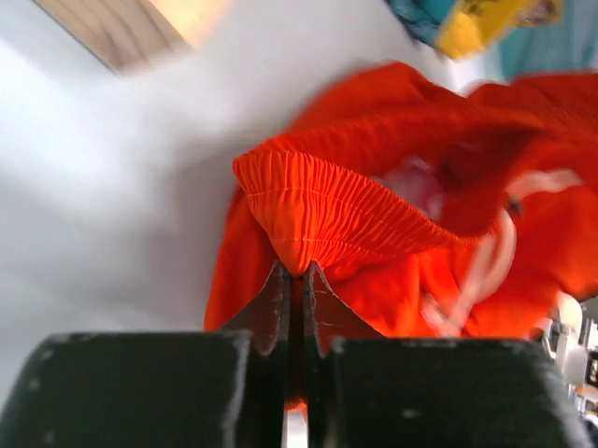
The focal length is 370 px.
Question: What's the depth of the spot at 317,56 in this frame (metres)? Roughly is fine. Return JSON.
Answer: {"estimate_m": 0.22}

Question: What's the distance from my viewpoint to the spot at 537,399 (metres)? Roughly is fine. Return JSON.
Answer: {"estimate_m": 0.03}

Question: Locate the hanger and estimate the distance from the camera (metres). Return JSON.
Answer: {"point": null, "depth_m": null}

